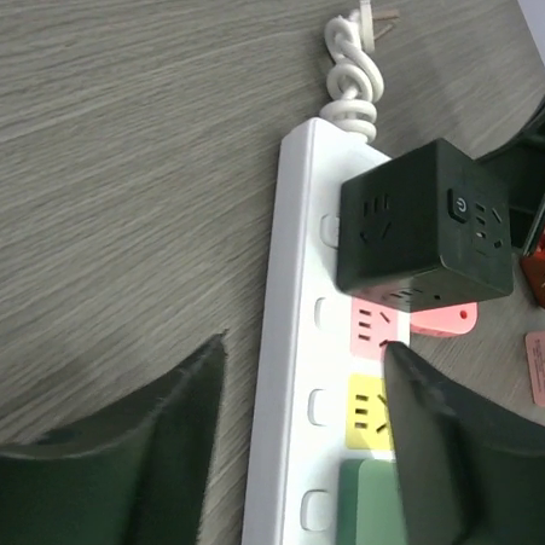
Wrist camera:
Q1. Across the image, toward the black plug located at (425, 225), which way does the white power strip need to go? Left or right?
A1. right

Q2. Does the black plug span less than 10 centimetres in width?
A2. yes

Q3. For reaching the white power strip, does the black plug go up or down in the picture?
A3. down

